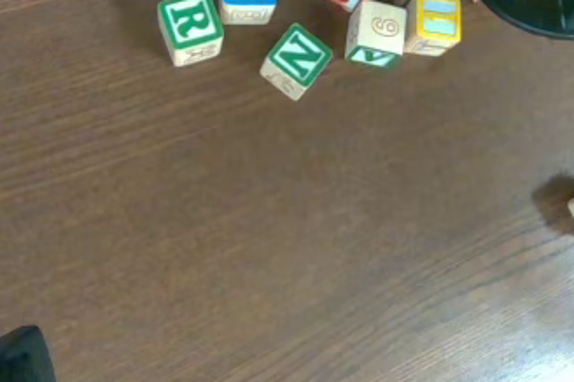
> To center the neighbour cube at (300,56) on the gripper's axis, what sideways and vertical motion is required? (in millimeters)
20 millimeters left, 24 millimeters down
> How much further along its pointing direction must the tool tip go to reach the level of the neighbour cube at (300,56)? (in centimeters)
about 25.4 centimeters
